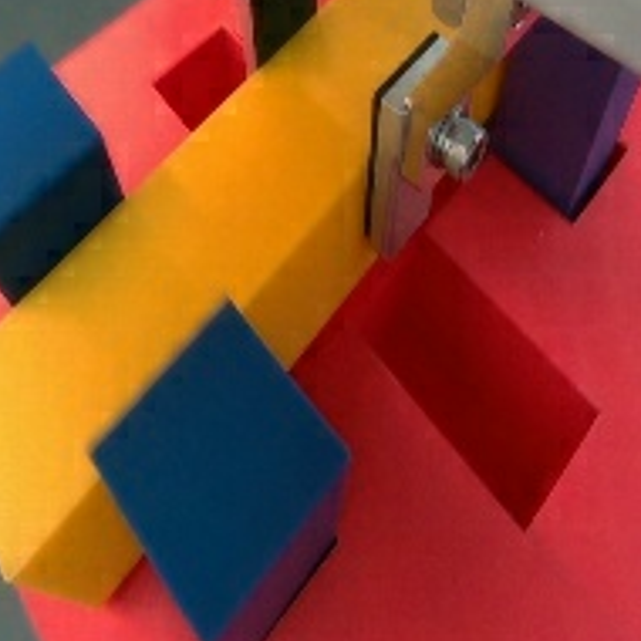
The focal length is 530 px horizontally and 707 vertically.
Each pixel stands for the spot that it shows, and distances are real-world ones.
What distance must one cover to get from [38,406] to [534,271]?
0.134 metres

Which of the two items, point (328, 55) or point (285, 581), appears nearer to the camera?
point (285, 581)

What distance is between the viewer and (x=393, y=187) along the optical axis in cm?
11.9

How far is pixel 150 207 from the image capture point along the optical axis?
118 millimetres

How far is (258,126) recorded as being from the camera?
126 millimetres

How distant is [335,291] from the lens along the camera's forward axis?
0.458ft

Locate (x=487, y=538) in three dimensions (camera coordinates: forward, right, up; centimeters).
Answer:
(13.2, 4.1, -4.0)

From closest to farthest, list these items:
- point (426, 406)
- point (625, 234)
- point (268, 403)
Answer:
point (268, 403), point (625, 234), point (426, 406)

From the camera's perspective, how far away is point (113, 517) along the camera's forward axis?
10.5cm

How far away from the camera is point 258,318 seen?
11.5cm

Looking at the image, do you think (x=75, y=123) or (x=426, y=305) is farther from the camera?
(x=426, y=305)

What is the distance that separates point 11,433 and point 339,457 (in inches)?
2.47

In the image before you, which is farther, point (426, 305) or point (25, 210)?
point (426, 305)

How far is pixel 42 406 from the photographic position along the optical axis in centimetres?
10.1

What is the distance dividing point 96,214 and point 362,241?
0.214 ft

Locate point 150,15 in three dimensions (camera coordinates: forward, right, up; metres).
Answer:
(0.203, -0.068, 0.092)

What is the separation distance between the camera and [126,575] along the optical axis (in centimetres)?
12.9

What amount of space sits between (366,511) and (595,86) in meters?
0.101

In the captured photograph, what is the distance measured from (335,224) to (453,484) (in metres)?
0.059

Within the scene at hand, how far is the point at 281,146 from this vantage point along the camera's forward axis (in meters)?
0.124

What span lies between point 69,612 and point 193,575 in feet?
0.216

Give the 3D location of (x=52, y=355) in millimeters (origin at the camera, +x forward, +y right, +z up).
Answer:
(105, -54, -5)

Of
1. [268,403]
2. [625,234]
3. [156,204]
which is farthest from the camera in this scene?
[625,234]
